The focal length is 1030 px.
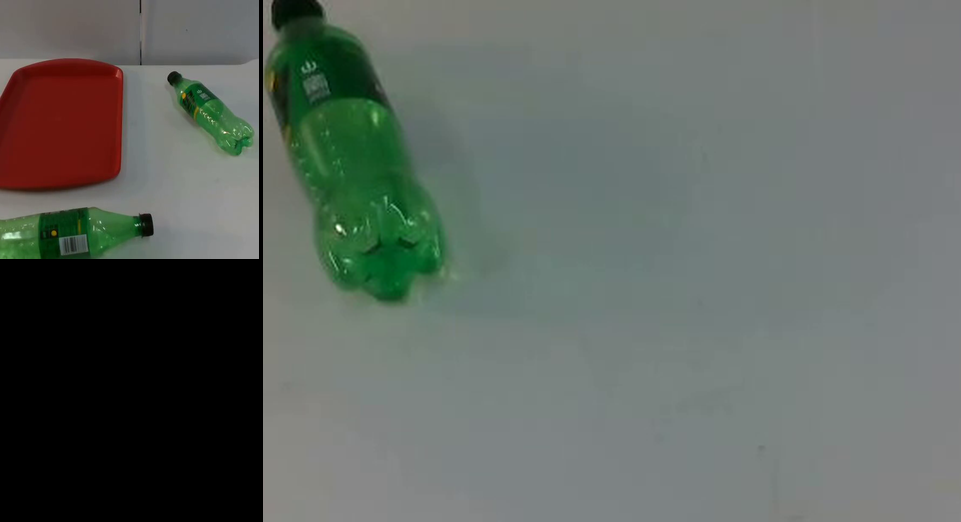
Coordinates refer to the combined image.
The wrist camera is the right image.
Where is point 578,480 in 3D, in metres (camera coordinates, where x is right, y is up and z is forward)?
(-0.015, -0.097, 0.452)

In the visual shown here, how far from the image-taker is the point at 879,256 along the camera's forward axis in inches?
21.48

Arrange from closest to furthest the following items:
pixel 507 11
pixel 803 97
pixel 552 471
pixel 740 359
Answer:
pixel 552 471, pixel 740 359, pixel 803 97, pixel 507 11

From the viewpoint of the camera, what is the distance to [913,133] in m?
0.613

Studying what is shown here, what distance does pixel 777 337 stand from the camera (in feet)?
1.665

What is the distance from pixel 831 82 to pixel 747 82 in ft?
0.163

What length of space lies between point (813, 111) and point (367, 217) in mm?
276

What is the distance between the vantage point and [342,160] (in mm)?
521

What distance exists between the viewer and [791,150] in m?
0.603

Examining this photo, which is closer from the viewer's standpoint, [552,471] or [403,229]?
[552,471]

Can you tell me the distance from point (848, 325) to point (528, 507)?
18.3cm

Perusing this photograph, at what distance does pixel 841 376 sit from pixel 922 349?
44 mm

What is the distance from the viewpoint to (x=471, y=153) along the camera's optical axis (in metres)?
0.605

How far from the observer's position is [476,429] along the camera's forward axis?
47.2 centimetres

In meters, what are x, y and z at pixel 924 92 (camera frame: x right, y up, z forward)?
(0.185, 0.099, 0.638)

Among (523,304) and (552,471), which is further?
(523,304)

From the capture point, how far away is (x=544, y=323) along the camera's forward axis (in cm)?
51.6

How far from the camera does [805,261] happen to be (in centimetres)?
54.3

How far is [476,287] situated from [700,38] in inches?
9.79

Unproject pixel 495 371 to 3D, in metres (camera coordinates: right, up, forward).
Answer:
(-0.056, -0.053, 0.495)

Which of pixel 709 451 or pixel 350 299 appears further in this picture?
pixel 350 299

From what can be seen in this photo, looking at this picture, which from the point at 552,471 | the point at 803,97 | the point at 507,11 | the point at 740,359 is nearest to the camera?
the point at 552,471

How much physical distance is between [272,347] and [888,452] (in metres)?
0.296
